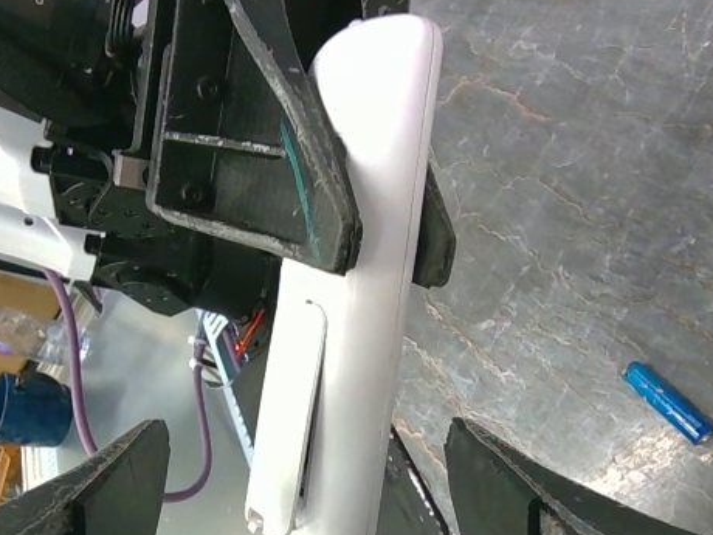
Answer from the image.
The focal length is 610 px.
**Question:** Should the end effector go left or right so it's aligned with the blue battery?
**Answer:** right

